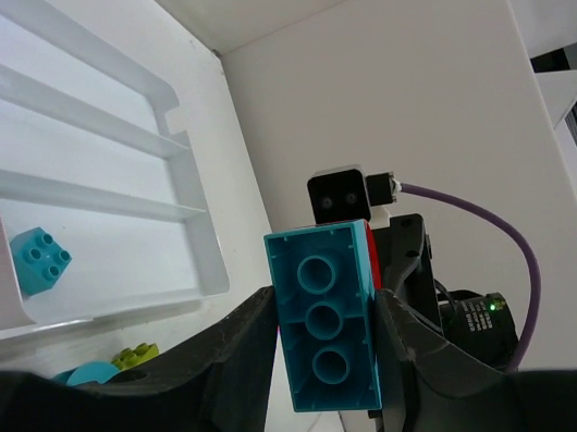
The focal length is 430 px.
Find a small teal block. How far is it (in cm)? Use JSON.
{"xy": [318, 263], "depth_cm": 14.7}
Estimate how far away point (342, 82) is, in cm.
81.4
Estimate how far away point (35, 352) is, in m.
0.282
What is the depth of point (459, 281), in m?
0.782
